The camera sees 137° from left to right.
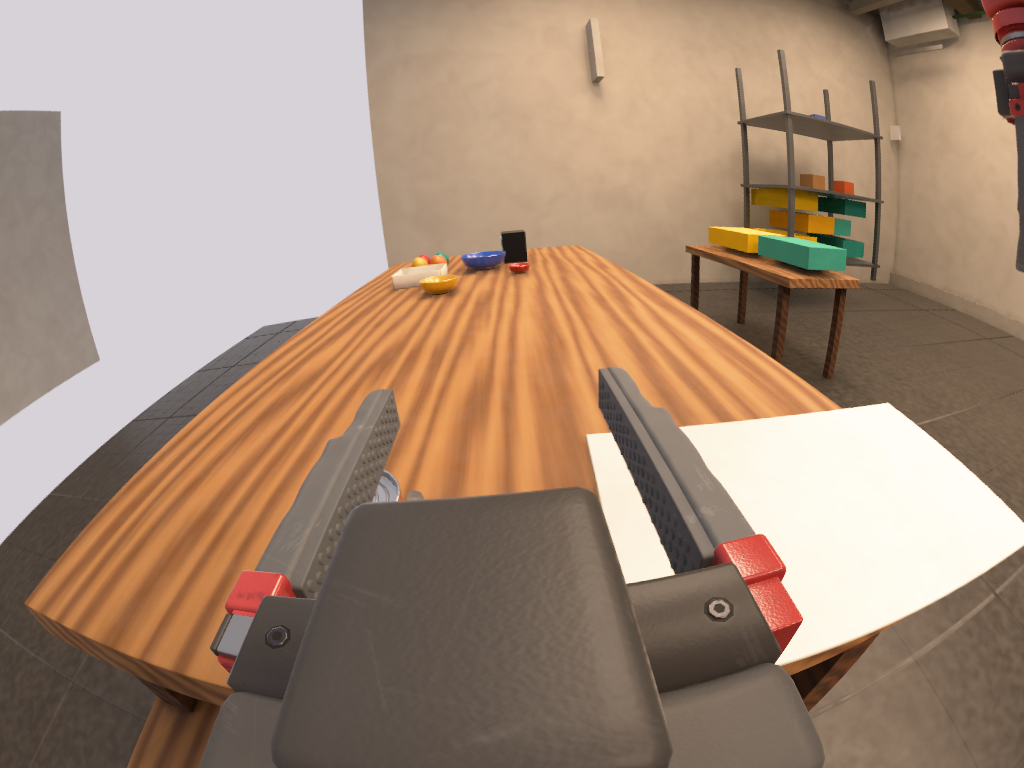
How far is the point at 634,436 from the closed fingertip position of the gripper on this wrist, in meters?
0.064

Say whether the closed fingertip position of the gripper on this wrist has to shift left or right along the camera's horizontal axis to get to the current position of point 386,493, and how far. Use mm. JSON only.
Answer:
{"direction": "left", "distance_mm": 61}

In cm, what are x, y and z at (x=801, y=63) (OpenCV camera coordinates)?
(364.8, -403.8, 340.5)

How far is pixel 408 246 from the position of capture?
433.3 centimetres

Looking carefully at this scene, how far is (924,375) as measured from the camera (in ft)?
6.417

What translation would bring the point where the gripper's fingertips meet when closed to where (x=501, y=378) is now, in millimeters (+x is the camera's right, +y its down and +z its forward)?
(-10, -14, 471)

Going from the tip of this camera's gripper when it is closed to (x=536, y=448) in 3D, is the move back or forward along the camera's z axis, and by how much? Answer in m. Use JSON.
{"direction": "forward", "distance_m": 0.289}

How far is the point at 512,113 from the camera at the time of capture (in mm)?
3797

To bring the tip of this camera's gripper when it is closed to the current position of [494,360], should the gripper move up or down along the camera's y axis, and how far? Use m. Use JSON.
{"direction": "up", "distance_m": 0.045}

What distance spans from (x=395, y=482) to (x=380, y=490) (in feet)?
0.033

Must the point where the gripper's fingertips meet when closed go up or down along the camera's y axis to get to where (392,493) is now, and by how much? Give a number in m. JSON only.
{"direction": "down", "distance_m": 0.053}

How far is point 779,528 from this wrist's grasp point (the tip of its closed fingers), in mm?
284

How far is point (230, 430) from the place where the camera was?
0.552 meters

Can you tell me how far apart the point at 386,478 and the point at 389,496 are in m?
0.017

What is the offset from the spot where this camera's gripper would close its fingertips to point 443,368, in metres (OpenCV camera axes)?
(-0.107, -0.031, 0.530)

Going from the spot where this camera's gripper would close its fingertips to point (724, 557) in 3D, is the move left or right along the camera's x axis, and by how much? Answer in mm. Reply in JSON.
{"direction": "right", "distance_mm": 47}

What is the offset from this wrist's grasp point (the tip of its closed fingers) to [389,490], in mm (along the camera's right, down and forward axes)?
(-60, 52, 52)

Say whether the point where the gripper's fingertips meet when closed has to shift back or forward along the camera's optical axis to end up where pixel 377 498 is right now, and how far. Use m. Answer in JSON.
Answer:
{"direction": "forward", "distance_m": 0.045}

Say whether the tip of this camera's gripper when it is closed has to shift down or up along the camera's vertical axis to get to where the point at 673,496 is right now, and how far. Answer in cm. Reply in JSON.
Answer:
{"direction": "down", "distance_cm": 2.1}
